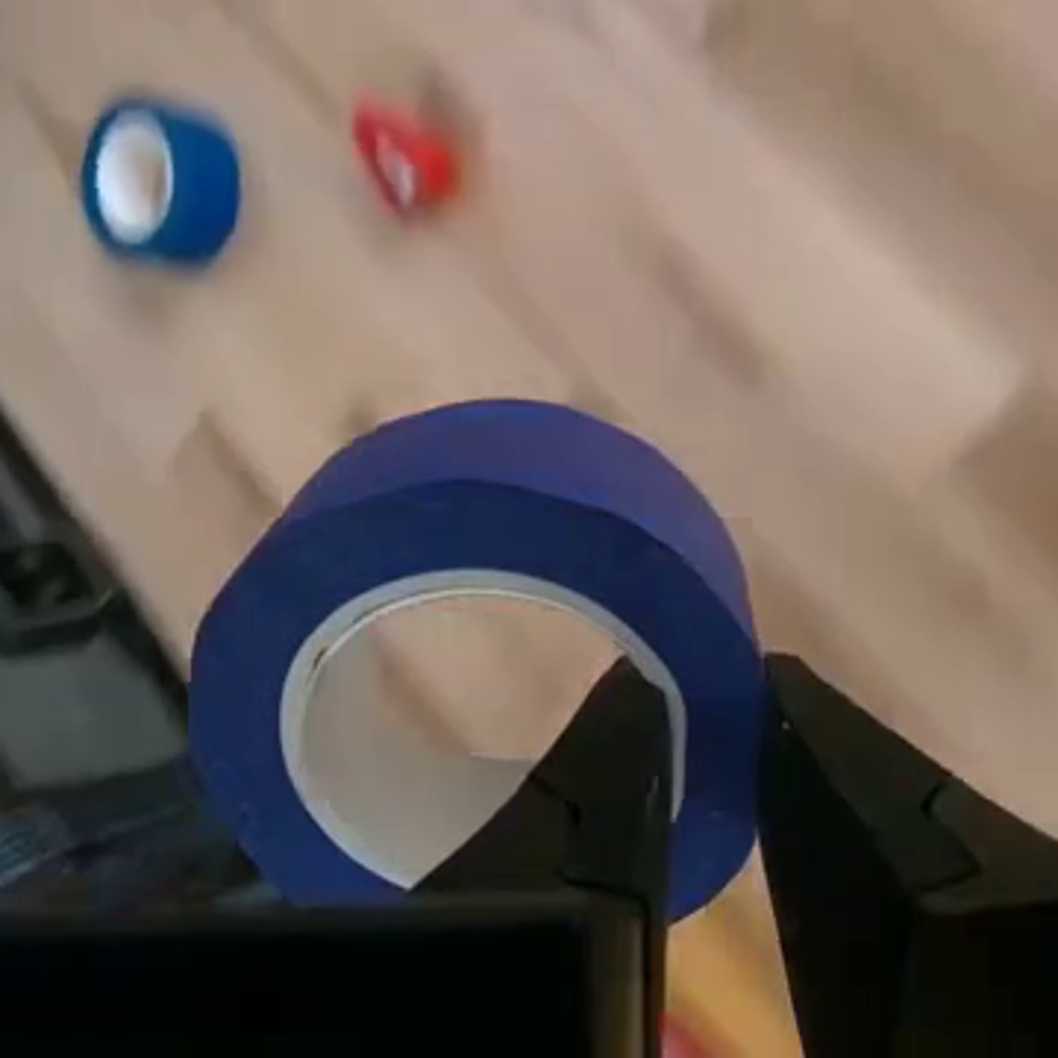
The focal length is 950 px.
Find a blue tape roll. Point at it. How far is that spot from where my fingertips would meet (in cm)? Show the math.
Where the fingertips would meet: at (719, 691), depth ~ 10.9 cm
Blue tape roll: at (157, 160), depth ~ 36.7 cm
Ahead = object depth - fingertip depth = 36.7 - 10.9 = 25.8 cm
Right of the fingertips ~ -19.4 cm
Down from the fingertips ~ -16.2 cm
Straight-line distance = sqrt(ahead**2 + right**2 + down**2) = sqrt(25.8**2 + (-19.4)**2 + (-16.2)**2) = 36.1 cm
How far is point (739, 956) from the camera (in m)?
0.301
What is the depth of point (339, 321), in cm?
36.3
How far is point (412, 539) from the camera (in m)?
0.090
